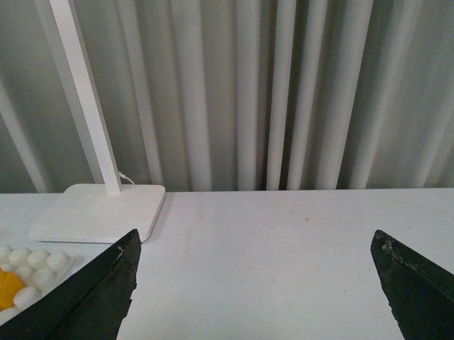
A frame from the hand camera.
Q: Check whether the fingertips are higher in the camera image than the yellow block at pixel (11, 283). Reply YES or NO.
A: YES
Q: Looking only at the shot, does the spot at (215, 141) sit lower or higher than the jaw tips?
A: higher
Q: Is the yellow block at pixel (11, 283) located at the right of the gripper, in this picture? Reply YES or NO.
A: NO
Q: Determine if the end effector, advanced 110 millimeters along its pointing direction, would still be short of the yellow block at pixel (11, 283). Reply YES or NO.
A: YES
